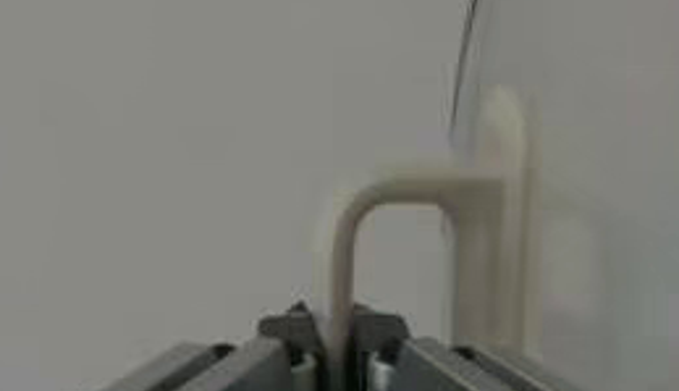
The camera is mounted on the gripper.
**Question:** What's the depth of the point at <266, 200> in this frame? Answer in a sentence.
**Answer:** The distance from the camera to the point at <266, 200> is 55.6 cm.

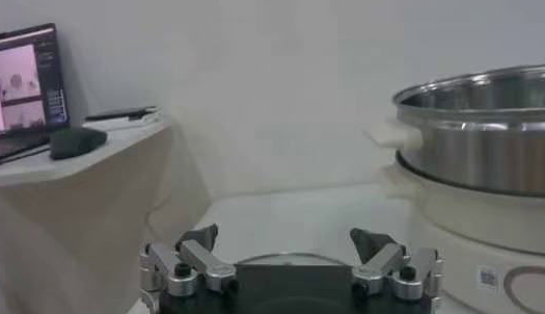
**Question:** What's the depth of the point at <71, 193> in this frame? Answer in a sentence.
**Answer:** The distance from the camera to the point at <71, 193> is 86.5 cm.

